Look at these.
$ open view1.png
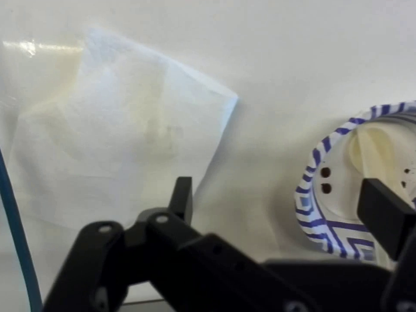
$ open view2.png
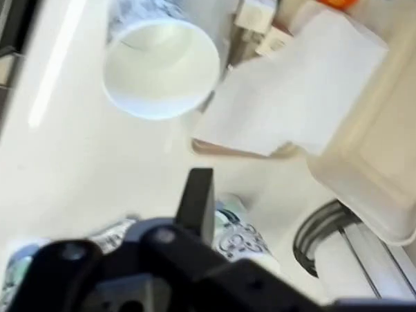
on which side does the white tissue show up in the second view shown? Right.
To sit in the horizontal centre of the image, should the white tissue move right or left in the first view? Right.
